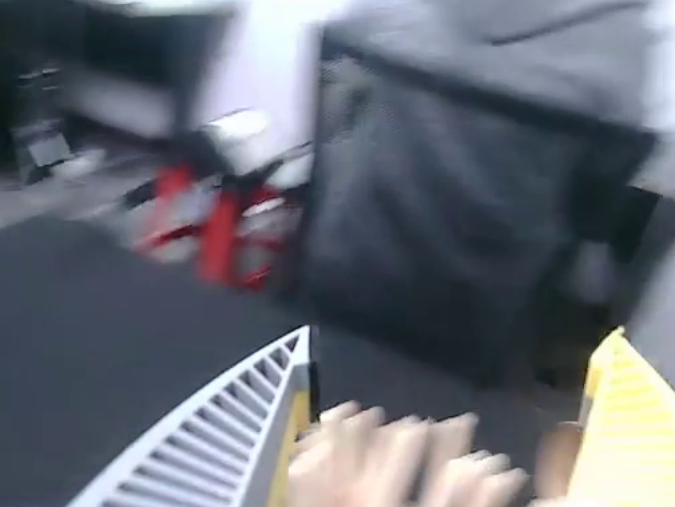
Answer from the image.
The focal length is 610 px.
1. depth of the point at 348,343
50.9 cm, roughly.
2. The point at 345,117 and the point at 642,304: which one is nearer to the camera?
The point at 345,117 is the nearer one.
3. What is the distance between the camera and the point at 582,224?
Roughly 77.6 cm from the viewpoint.
